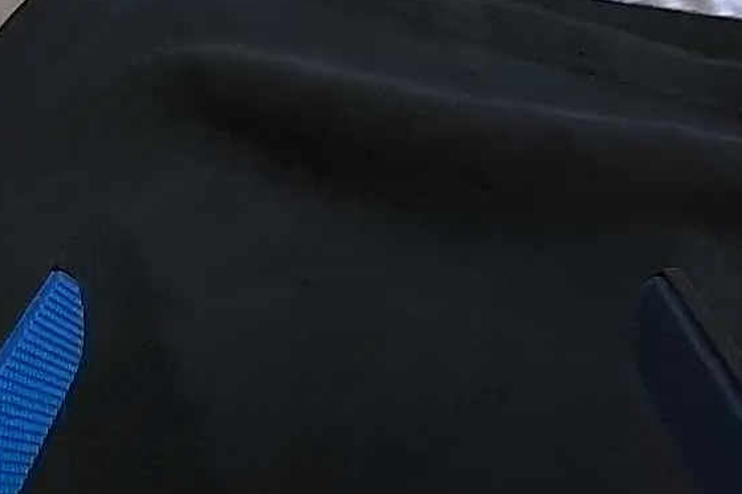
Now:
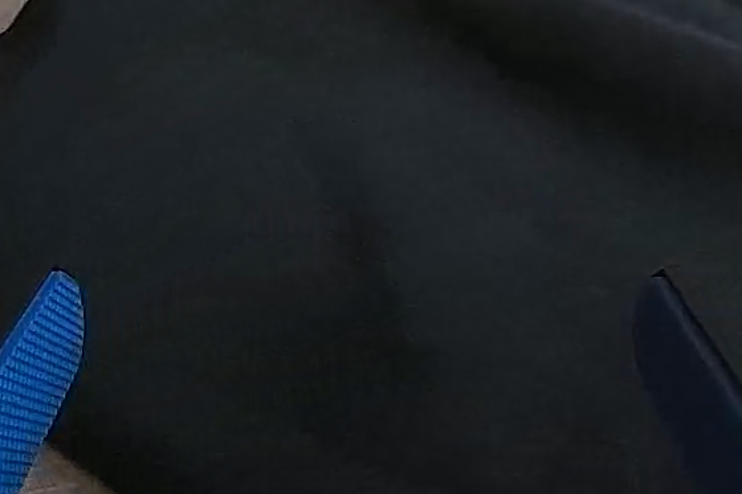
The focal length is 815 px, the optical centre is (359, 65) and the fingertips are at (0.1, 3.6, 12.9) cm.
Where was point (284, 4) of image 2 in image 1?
[98, 117]
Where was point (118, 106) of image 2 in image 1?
out of view
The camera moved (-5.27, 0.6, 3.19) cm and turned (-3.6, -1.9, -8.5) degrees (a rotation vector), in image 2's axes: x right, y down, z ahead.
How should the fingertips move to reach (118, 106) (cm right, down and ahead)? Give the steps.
In image 1: out of view, so can't triangulate
Depth by eye ≈ 17.9 cm
Right of the camera ≈ -5.5 cm
Down from the camera ≈ 0.9 cm
From the fingertips = (right, down, depth) - fingertips = (-5.5, 0.9, 17.9) - (0.1, 3.6, 12.9) = (-5.6, -2.7, 5.0) cm
Between the fingers? no
